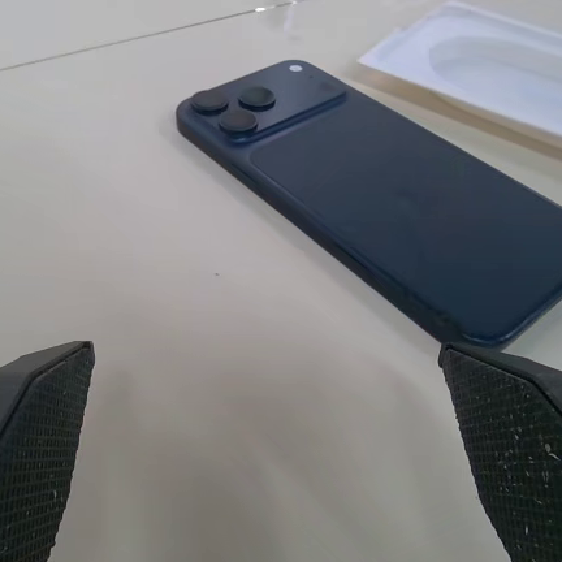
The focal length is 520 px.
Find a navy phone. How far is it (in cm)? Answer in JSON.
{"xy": [436, 258], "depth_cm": 16.2}
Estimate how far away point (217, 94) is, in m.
0.221
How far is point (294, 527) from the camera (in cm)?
11.5
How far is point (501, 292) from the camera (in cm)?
15.5
